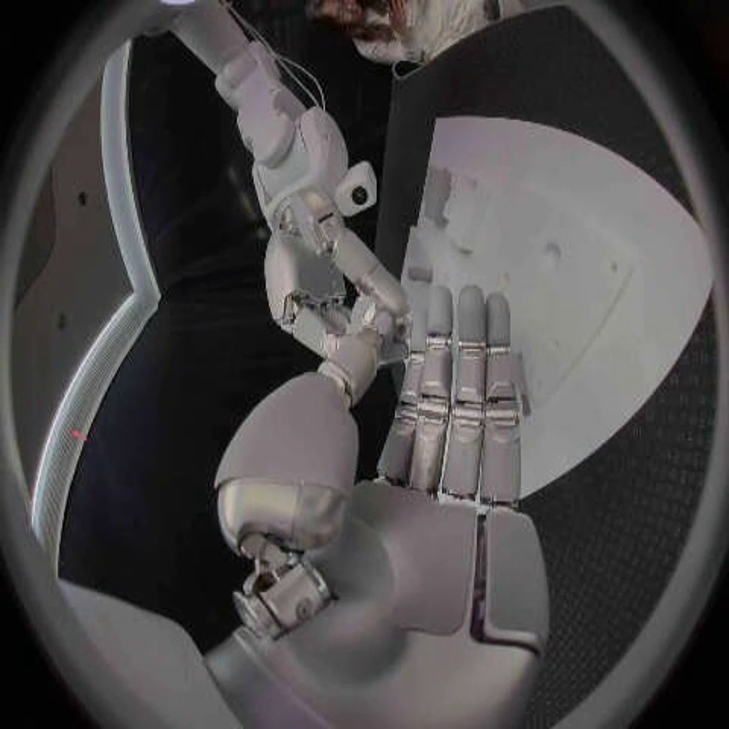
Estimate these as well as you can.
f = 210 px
Prompt: How far is point (265, 327) from where the picture was taken, in inches? Just the number.
Response: 50.9

Prompt: Depth of point (208, 468) from the viewer, in inches? Just the number.
Response: 27.6

Prompt: Would point (205, 309) be more than 30 in from the camera in this shot?
Response: Yep.

Prompt: Which of these is closer to the viewer: point (526, 456) or point (198, 422)?
Response: point (526, 456)

Prompt: Note to self: check how much farther point (293, 350) is from the camera than point (544, 454). In inches, please. Just the number.
Response: 41.6

